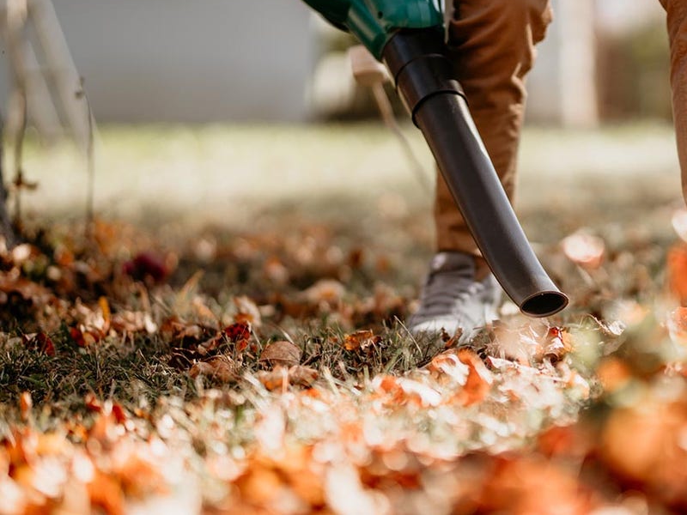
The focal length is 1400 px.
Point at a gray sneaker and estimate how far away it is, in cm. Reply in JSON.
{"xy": [455, 298], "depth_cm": 231.0}
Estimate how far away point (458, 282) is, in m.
2.348
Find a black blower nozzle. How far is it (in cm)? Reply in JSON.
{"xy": [468, 166], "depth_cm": 206.1}
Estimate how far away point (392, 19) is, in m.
2.139
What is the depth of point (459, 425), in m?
1.723
